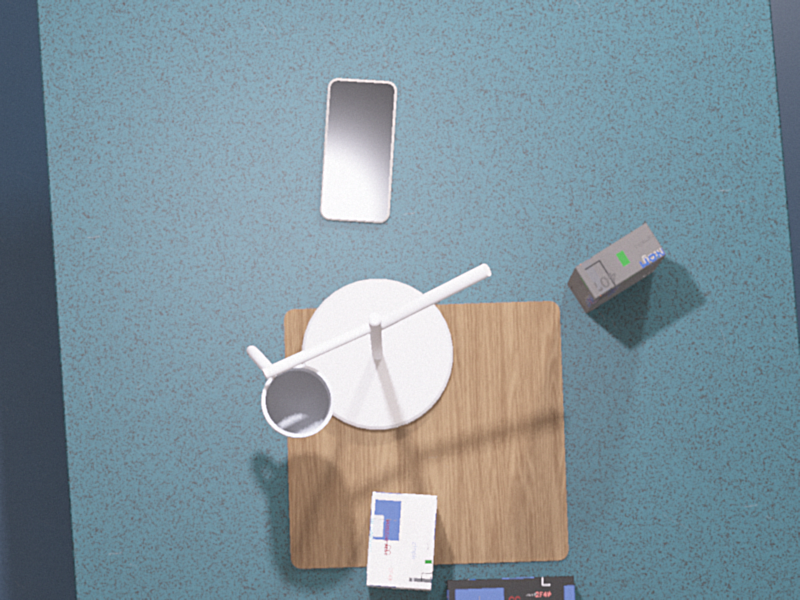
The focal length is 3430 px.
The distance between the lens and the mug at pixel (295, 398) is 340 centimeters.
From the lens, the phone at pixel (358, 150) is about 366 centimeters away.
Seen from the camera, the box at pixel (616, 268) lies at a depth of 348 centimeters.
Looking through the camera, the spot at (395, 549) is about 348 centimeters away.
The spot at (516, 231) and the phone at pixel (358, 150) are 19 centimeters apart.
